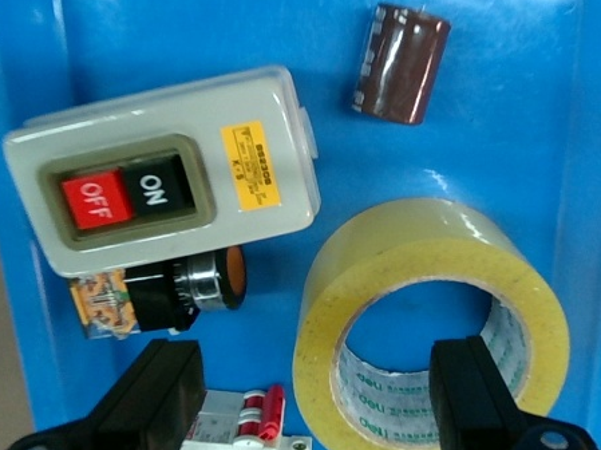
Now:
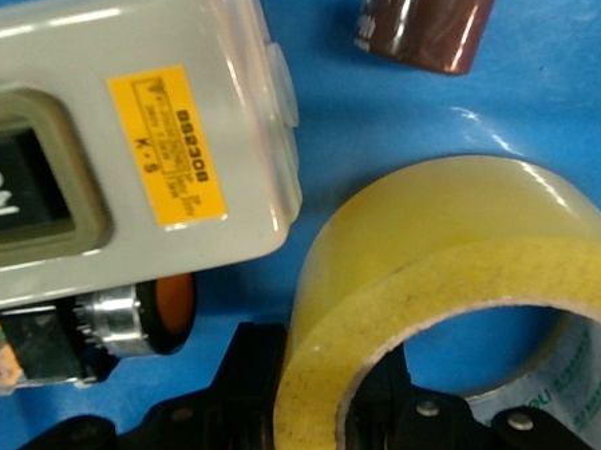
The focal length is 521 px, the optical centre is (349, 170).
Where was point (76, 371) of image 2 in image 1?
[172, 322]
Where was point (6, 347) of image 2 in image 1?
[128, 304]
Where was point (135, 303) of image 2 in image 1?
[216, 274]
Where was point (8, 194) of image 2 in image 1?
[162, 192]
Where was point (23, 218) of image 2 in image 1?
[169, 206]
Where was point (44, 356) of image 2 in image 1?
[153, 310]
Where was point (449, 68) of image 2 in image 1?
[408, 121]
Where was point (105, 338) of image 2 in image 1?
[195, 297]
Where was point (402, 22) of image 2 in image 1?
[379, 95]
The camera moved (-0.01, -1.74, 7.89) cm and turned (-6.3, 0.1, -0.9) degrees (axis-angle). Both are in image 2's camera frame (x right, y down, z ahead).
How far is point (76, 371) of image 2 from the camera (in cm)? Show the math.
In image 1: (172, 322)
Lens distortion: small
Corrected for the turn = (172, 322) rotated by (6.3, -0.1, 0.9) degrees = (174, 259)
Shift in y = 259 − 371 = -112 px
Pixels from centre = 259 − 170 = 89 px
Depth = (focal length × move down − pixels from centre × move ahead) ÷ shift = (521 × (-1.74) − 89 × 7.89) ÷ (-112) = (-906.54 − 702.21) ÷ (-112) = -1608.75 ÷ (-112) = 14.4 cm
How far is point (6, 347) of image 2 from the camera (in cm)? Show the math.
In image 1: (128, 304)
Lens distortion: small
Corrected for the turn = (128, 304) rotated by (6.3, -0.1, 0.9) degrees = (130, 241)
Shift in x = 130 − 6 = 124 px
Pixels from centre = 130 − 349 = -219 px
Depth = (focal length × move right − pixels from centre × move ahead) ÷ shift = (521 × (-0.01) − (-219) × 7.89) ÷ 124 = (-5.21 − (-1727.91)) ÷ 124 = 1722.7 ÷ 124 = 13.9 cm
